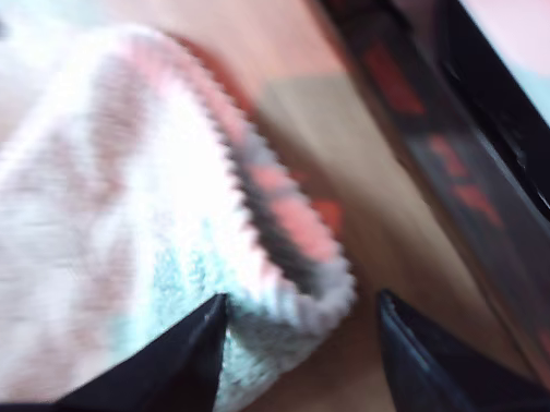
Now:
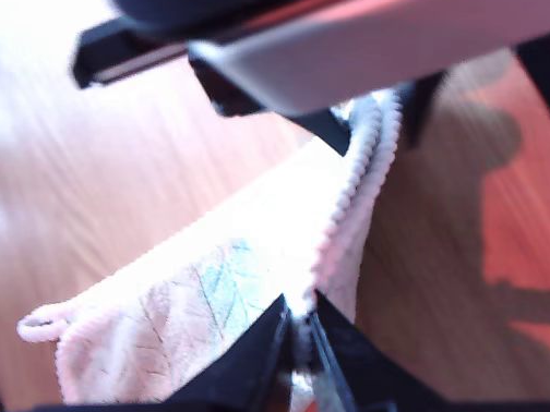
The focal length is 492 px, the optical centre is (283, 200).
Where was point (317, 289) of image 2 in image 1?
moved
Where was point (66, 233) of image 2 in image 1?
out of view
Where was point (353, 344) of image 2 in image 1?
on the gripper
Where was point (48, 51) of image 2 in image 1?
out of view
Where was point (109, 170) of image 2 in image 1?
out of view
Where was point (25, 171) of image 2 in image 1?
out of view
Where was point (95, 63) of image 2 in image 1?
moved
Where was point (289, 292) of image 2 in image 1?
moved
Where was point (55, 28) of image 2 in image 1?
out of view
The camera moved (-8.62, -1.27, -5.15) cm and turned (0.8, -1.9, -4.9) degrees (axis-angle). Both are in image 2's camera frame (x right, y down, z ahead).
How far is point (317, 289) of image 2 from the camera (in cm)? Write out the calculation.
Match in image 1: it moved, so can't triangulate
Depth by eye: about 12.6 cm
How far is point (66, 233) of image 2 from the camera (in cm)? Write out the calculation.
Match in image 1: out of view, so can't triangulate
Depth by eye: about 33.7 cm
